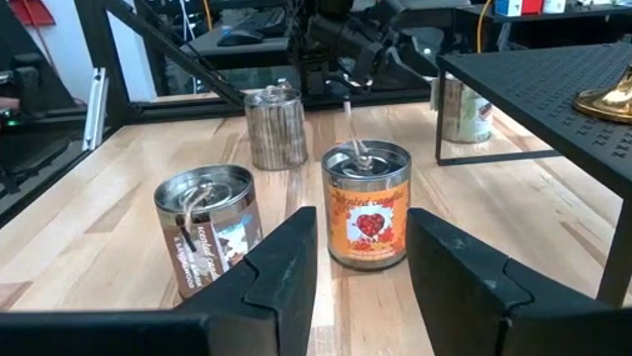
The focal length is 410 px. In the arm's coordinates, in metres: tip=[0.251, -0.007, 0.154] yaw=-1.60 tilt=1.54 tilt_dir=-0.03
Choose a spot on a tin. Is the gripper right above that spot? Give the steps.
Tin: at (210, 191)
Spot straight below the gripper: below the image
Gap right in the image ≈ -0.107 m
Gap up in the image ≈ 0.191 m
Image right, in the arm's axes = (cos(yaw), sin(yaw)) = (cos(-1.60), sin(-1.60)) = (-0.029, -1.000)
Image up, in the arm's axes = (-sin(yaw), cos(yaw)) = (1.000, -0.029)
Move = gap right × image right + gap up × image up = -0.107 × (-0.029, -1.000) + 0.191 × (1.000, -0.029) = (0.194, 0.101) m
New position = tip + move = (0.251, -0.007) + (0.194, 0.101) = (0.445, 0.094) m
Distance to move = √(0.194² + 0.101²) = 0.219 m
Lined up (within 0.02 m)? 0.219 ≥ 0.02, so no
